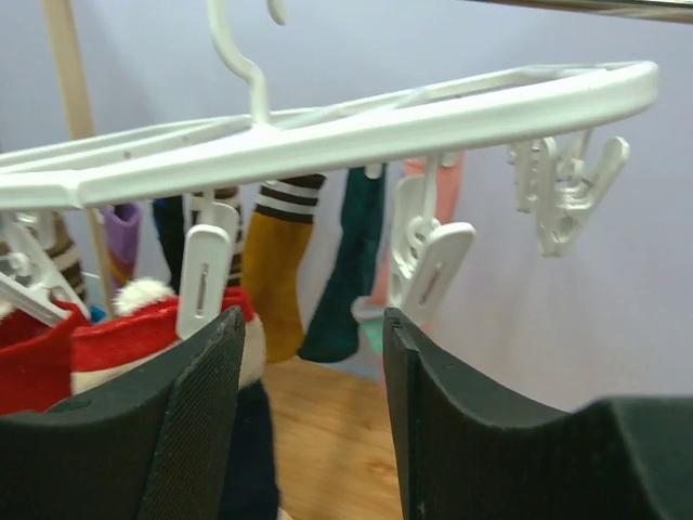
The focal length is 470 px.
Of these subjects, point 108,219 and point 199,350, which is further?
point 108,219

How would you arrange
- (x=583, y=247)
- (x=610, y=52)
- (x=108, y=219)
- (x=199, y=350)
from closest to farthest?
(x=199, y=350)
(x=108, y=219)
(x=610, y=52)
(x=583, y=247)

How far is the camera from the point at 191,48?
606 mm

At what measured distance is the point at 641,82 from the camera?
0.12 m

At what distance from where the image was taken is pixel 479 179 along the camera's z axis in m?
0.58

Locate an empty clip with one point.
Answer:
[427, 265]

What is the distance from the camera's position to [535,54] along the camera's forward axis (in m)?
0.51

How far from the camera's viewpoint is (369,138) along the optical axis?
0.13 m

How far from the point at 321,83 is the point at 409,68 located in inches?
4.39

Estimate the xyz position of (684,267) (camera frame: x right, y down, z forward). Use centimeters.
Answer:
(39.9, 0.8, 55.6)

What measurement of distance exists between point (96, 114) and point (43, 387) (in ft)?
2.00

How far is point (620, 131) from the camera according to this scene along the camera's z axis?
519 mm

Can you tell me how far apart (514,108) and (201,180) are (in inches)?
3.70

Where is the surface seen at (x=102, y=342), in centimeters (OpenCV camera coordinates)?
(-9.1, 3.1, 17.1)

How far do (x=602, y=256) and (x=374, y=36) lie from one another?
38.4 cm

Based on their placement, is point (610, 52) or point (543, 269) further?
point (543, 269)

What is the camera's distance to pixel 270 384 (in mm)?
722

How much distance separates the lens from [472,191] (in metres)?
0.59
